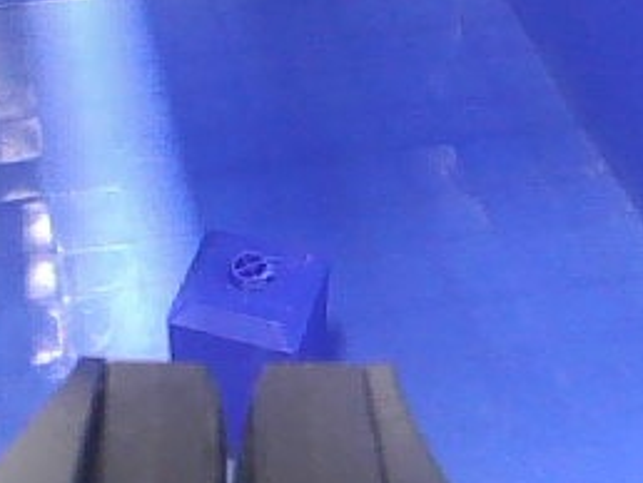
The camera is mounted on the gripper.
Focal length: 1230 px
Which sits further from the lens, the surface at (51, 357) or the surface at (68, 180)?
surface at (68, 180)
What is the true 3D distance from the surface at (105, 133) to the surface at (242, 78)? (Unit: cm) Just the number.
7.6
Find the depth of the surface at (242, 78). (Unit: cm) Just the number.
60.2
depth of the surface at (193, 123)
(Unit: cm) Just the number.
57.8
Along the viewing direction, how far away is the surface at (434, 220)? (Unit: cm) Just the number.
53.6
